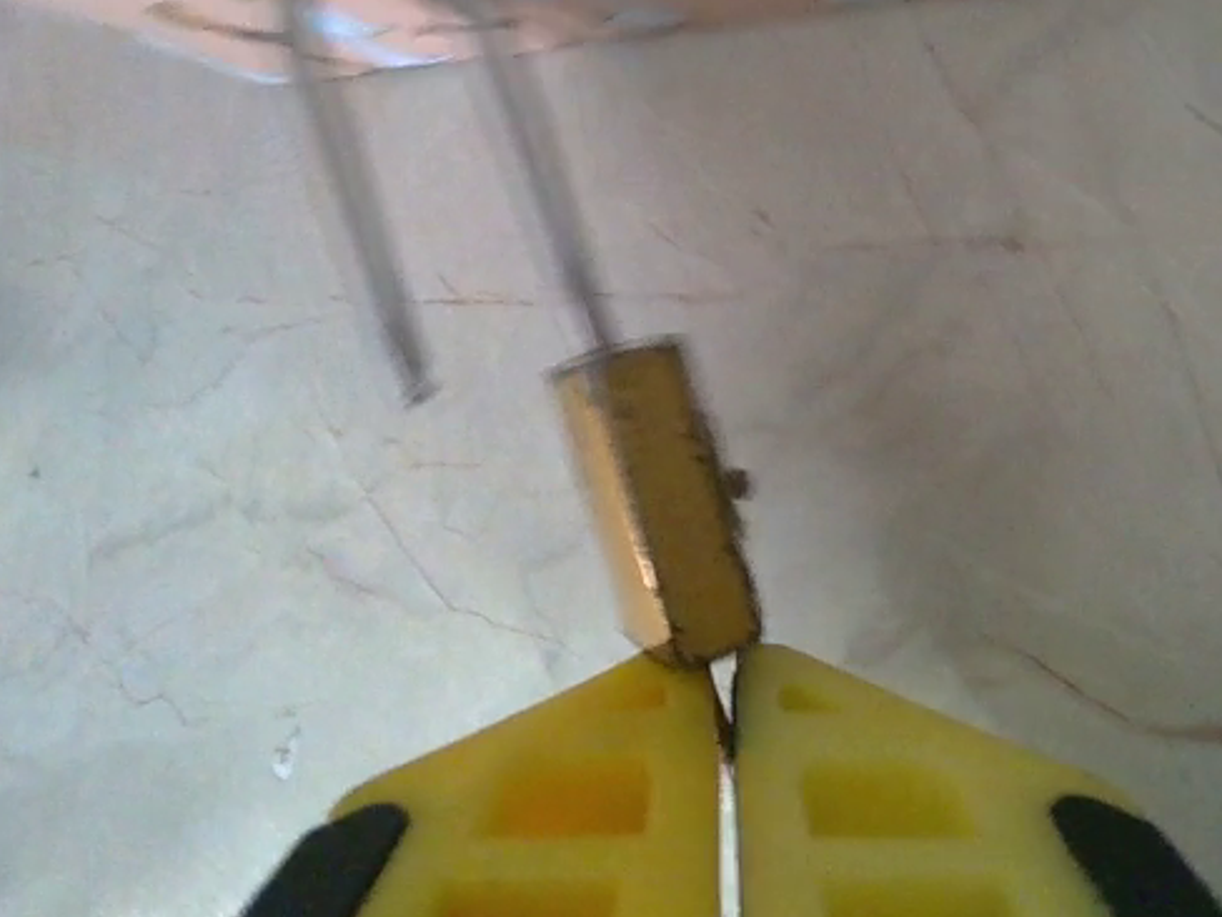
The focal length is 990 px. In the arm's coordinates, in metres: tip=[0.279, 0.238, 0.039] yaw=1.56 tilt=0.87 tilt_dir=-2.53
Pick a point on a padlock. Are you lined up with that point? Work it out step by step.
Padlock: pixel (654, 502)
Where the gripper would land, going straight down: (866, 664)
Error right in the picture ≈ 0.004 m
Error up in the picture ≈ 0.018 m
Picture right, in the arm's axes = (cos(yaw), sin(yaw)) = (cos(1.56), sin(1.56)) = (0.011, 1.000)
Picture up, in the arm's axes = (-sin(yaw), cos(yaw)) = (-1.000, 0.011)
Move = error right × picture right + error up × picture up = 0.004 × (0.011, 1.000) + 0.018 × (-1.000, 0.011) = (-0.018, 0.004) m
Target = tip + move = (0.279, 0.238) + (-0.018, 0.004) = (0.261, 0.242) m
Length of the move = √((-0.018)² + 0.004²) = 0.018 m
Lined up (within 0.02 m)? 0.018 < 0.02, so yes
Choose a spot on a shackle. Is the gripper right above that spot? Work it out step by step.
Shackle: pixel (542, 184)
Where the gripper would land, going straight down: (866, 664)
Error right in the picture ≈ -0.054 m
Error up in the picture ≈ 0.071 m
Picture right, in the arm's axes = (cos(yaw), sin(yaw)) = (cos(1.56), sin(1.56)) = (0.011, 1.000)
Picture up, in the arm's axes = (-sin(yaw), cos(yaw)) = (-1.000, 0.011)
Move = error right × picture right + error up × picture up = -0.054 × (0.011, 1.000) + 0.071 × (-1.000, 0.011) = (-0.072, -0.053) m
Target = tip + move = (0.279, 0.238) + (-0.072, -0.053) = (0.207, 0.185) m
Length of the move = √((-0.072)² + (-0.053)²) = 0.089 m
Lined up (within 0.02 m)? 0.089 ≥ 0.02, so no
